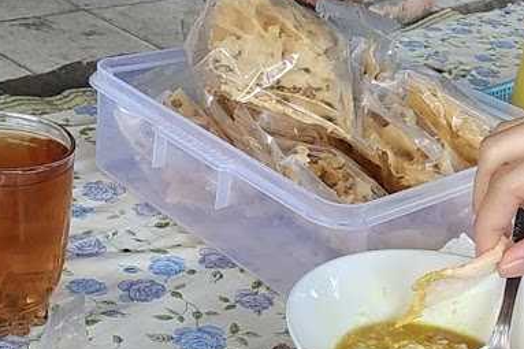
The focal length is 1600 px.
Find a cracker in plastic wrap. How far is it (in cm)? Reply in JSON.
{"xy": [271, 54], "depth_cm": 110.9}
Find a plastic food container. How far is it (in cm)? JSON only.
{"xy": [251, 186], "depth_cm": 106.2}
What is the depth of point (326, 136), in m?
1.10
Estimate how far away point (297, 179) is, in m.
1.05
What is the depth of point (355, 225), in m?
1.01
